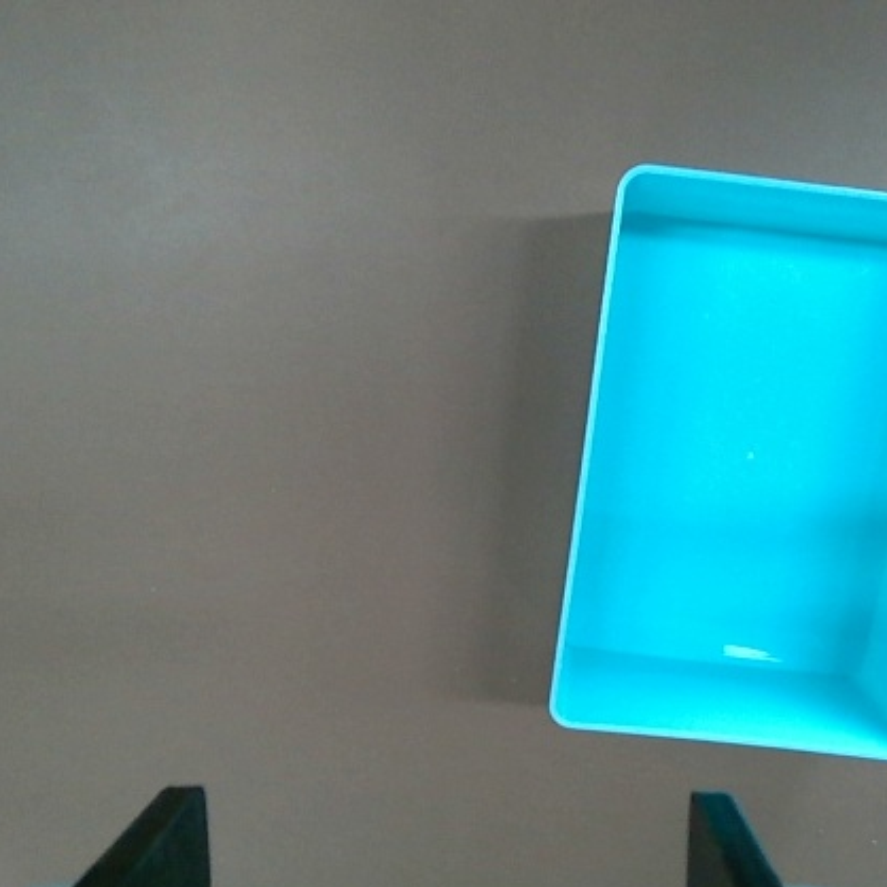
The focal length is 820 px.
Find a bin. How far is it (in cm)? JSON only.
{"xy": [792, 489], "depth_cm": 55.9}
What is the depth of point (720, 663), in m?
0.590
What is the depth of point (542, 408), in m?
0.547
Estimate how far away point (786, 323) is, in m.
0.533
